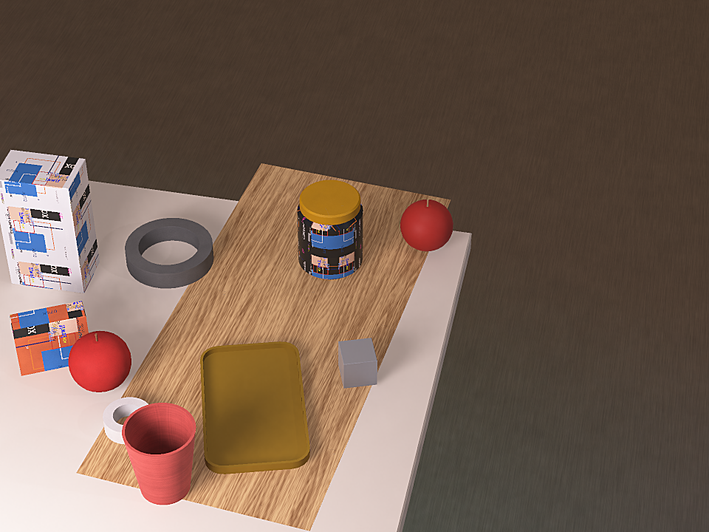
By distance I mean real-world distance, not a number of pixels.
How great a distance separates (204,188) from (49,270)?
1332 mm

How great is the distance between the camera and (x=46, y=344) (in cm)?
172.5

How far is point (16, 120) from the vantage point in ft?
10.973

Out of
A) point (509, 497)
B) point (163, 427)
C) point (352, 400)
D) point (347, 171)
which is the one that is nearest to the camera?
point (163, 427)

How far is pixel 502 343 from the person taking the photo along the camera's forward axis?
2.806 metres

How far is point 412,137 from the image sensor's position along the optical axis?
330.2cm

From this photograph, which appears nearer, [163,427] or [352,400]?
[163,427]

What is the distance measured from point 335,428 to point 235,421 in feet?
0.369

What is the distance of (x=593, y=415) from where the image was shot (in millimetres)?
2667

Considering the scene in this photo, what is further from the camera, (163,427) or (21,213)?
(21,213)

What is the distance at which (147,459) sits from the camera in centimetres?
153.8

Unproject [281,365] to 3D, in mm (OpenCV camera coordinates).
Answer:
(-85, 115, 1755)

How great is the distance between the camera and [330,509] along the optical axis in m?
1.595

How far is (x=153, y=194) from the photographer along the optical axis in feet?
6.573

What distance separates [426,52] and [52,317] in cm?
199.6

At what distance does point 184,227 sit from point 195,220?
2.04 inches

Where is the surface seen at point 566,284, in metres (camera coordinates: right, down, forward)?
(0.411, 0.037, 2.933)
